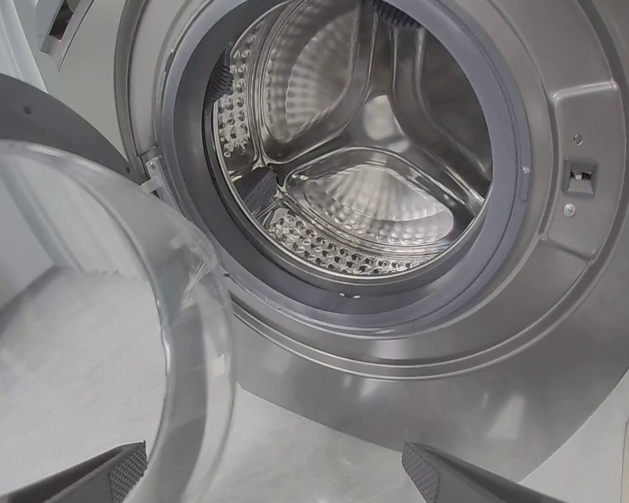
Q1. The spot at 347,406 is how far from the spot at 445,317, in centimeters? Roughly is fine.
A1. Estimated: 24 centimeters.

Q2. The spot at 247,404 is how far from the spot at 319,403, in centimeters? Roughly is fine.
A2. Estimated: 24 centimeters.

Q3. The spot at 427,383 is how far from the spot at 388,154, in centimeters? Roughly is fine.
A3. Estimated: 36 centimeters.

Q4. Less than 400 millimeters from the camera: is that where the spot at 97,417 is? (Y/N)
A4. N.

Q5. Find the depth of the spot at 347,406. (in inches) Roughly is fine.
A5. It's 15 inches away.

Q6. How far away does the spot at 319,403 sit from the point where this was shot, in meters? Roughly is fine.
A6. Roughly 0.42 meters.

